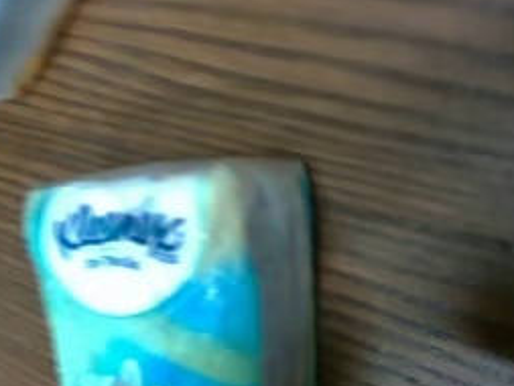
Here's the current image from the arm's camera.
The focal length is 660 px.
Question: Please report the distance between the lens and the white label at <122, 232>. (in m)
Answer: It's 0.117 m away.

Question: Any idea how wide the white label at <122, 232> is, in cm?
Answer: I'd say 2.4 cm.

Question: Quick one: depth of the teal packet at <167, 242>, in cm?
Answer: Somewhere near 11.2 cm.

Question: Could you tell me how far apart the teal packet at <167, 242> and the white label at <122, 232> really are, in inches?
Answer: About 0.4 in.

